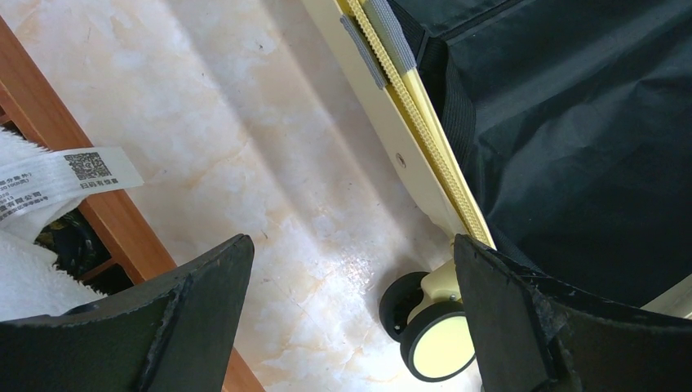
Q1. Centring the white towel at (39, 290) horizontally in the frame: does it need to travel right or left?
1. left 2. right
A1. 2. right

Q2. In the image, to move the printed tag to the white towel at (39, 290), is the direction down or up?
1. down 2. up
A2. 1. down

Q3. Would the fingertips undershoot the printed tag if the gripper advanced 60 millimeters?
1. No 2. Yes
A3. 1. No

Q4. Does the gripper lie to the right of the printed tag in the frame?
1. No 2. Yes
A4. 2. Yes

